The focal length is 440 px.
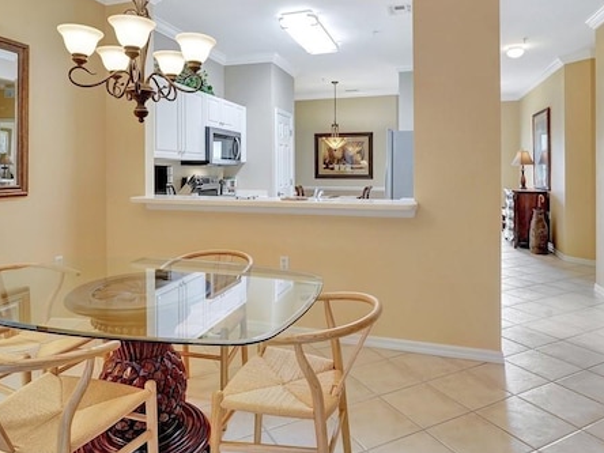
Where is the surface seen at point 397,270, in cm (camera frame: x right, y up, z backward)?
(65, -29, -302)

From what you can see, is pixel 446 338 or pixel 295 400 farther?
pixel 446 338

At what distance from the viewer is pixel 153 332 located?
1.47 m

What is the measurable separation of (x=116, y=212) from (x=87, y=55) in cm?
190

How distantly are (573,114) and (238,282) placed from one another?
545cm

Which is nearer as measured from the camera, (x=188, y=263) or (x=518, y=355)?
(x=188, y=263)

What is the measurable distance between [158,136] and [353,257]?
2135mm

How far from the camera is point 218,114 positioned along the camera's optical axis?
492 centimetres

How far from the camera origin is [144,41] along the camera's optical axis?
193 cm

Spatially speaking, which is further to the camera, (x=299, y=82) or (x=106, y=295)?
(x=299, y=82)

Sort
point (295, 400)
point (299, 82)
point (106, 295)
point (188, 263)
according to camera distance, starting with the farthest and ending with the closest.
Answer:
point (299, 82)
point (188, 263)
point (106, 295)
point (295, 400)

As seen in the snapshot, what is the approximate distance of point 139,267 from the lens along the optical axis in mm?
2427

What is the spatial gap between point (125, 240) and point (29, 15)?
1.76 meters

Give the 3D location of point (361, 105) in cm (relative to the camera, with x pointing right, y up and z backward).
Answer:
(117, 243, -871)

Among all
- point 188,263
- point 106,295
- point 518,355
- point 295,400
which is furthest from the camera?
point 518,355

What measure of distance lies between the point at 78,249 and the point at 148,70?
1695mm

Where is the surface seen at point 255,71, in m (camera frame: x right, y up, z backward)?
(-0.62, 2.03, -5.63)

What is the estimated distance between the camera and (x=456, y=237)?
2.88 m

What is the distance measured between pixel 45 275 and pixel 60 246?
116cm

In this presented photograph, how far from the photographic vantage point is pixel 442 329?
297 cm

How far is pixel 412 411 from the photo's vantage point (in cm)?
229

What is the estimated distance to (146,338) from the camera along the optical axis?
1.42 m

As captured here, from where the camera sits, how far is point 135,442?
1.50m
